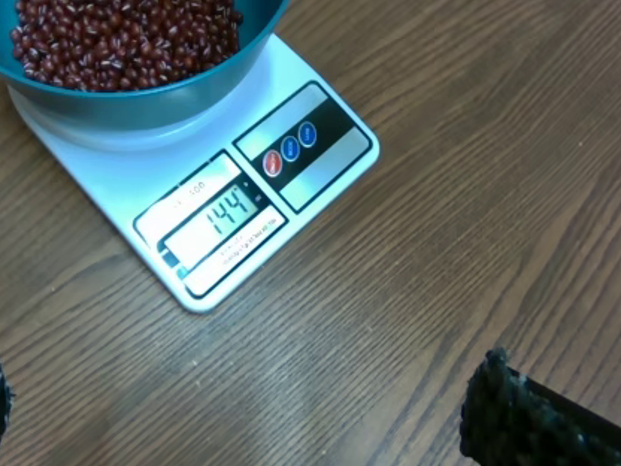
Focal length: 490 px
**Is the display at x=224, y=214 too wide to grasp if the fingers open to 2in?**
No.

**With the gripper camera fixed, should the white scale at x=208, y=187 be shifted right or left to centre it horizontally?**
Right.

